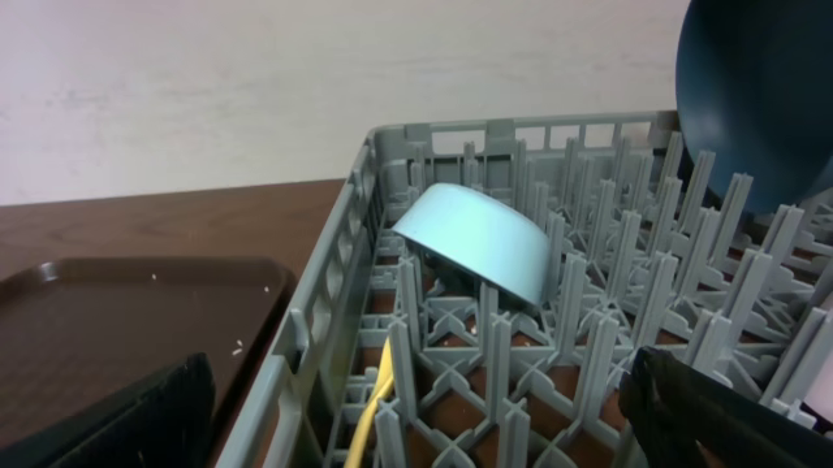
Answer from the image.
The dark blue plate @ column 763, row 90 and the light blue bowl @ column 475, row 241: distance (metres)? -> roughly 0.306 m
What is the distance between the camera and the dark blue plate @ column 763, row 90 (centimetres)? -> roughly 35.6 cm
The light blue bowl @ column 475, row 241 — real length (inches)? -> roughly 3.8 in
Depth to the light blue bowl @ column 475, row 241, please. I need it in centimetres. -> roughly 25.7 cm
